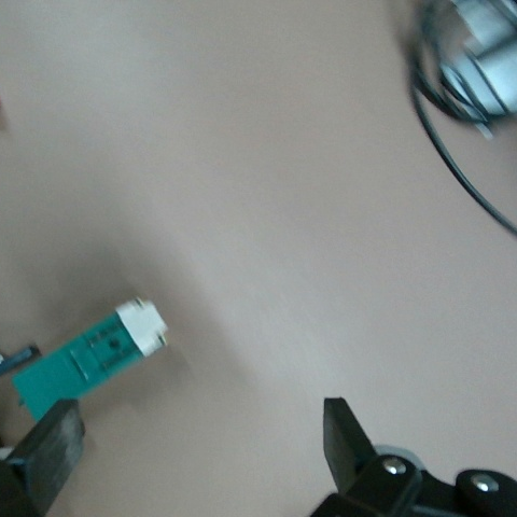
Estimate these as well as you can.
In this image, the depth of the switch is roughly 33.4 cm.
With respect to the fingers, the switch is located on the left.
